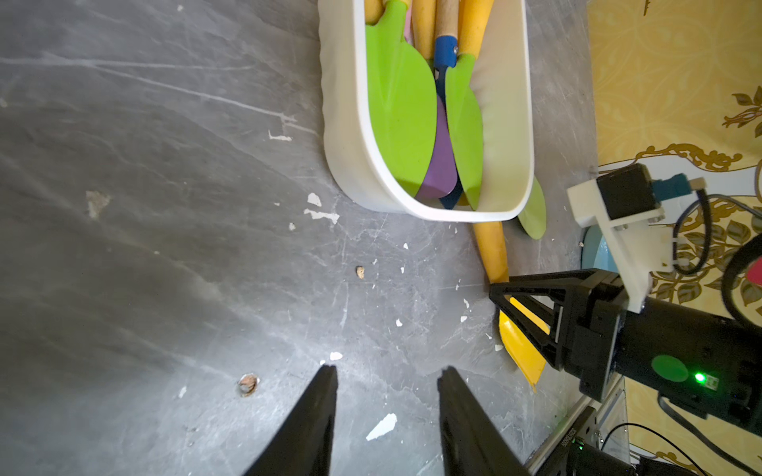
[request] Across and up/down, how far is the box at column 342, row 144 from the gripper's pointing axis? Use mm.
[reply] left by 20 millimeters, up by 64 millimeters
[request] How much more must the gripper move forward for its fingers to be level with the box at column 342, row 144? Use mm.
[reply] 78 millimeters
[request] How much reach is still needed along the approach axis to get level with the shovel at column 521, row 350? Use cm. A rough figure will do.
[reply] 14 centimeters
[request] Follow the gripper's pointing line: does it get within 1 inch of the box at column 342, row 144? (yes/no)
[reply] no
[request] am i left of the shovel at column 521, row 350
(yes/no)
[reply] yes
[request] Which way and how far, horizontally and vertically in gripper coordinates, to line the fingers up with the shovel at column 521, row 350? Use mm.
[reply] right by 152 millimeters, down by 150 millimeters
